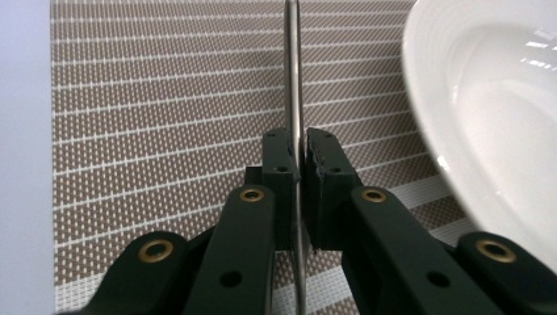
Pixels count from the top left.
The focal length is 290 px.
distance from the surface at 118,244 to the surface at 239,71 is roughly 9.1cm
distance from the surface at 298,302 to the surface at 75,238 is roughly 7.6cm
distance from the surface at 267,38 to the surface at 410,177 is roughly 10.3cm
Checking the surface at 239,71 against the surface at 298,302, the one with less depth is the surface at 298,302.
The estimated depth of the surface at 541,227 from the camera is 13.1cm.
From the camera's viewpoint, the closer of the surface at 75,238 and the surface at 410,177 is the surface at 75,238.
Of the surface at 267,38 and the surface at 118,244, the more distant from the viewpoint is the surface at 267,38.
